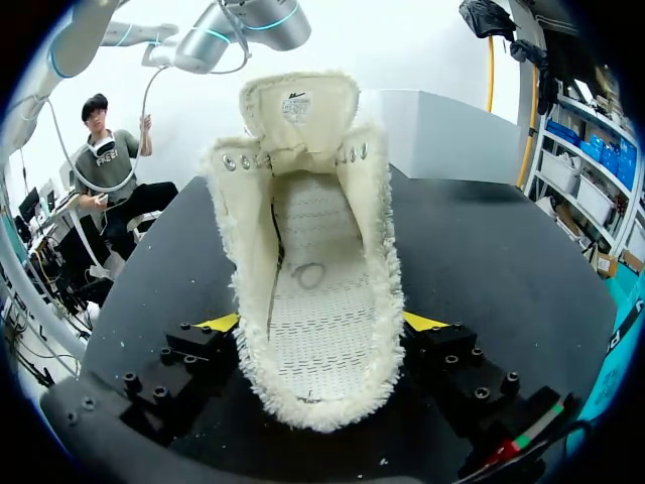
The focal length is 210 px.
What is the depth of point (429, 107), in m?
0.234
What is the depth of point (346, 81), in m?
0.126
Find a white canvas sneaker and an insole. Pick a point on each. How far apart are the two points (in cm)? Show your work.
White canvas sneaker: pixel (314, 284), depth: about 13.7 cm
Insole: pixel (320, 322), depth: about 11.5 cm
Offset in the image plane: about 1.8 cm
Depth offset = 13.7 - 11.5 = 2.2 cm
Total distance = sqrt(offset in the image plane^2 + depth offset^2) = sqrt(1.8^2 + 2.2^2) = 2.8 cm
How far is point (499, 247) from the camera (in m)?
0.173
